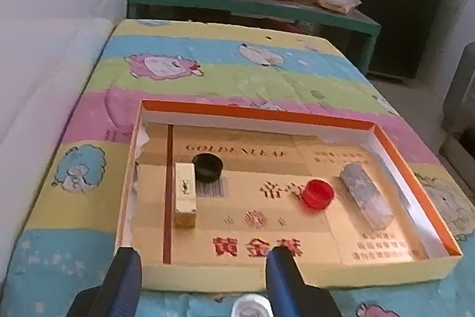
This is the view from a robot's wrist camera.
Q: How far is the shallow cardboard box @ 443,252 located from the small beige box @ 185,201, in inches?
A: approximately 10 inches
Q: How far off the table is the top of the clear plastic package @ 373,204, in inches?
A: approximately 1 inch
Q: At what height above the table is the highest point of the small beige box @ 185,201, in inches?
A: approximately 1 inch
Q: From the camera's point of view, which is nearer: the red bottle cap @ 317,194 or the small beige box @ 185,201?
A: the small beige box
